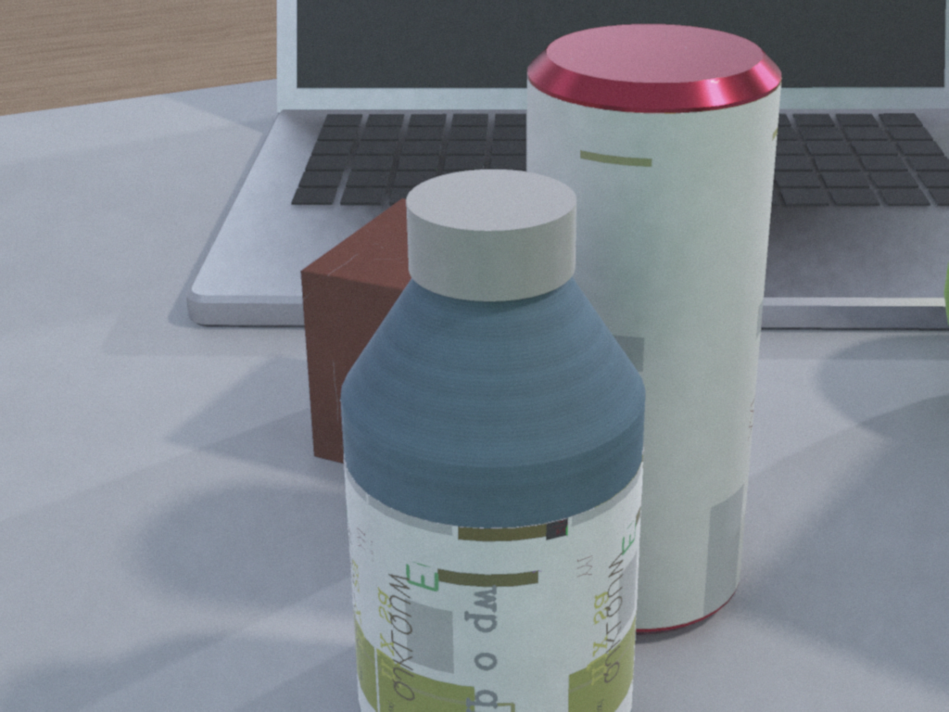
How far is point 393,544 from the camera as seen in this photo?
0.878 ft

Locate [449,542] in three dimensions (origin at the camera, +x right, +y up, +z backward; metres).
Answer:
(-0.004, -0.033, -0.261)

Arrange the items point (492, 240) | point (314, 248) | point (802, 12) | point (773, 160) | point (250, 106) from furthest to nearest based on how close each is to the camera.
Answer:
point (250, 106) > point (802, 12) > point (314, 248) > point (773, 160) > point (492, 240)

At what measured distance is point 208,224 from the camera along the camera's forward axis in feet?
1.921

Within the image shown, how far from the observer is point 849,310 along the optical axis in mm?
488

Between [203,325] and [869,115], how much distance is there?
0.324 metres

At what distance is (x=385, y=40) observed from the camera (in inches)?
26.59

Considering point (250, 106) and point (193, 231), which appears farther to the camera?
point (250, 106)

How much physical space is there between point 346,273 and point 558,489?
15.4 cm

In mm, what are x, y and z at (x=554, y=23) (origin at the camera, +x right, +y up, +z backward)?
(36, 151, -672)

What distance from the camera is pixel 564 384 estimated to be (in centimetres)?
25.7

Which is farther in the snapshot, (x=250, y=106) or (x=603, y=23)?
(x=250, y=106)

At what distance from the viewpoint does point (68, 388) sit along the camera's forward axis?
0.464 metres

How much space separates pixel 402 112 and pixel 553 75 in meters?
0.379

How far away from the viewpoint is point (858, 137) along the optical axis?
630mm

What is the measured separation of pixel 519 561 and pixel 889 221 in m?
0.333

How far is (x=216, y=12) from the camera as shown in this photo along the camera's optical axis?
398.6 cm

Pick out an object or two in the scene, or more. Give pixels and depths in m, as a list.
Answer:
- bottle (493, 467): 0.253 m
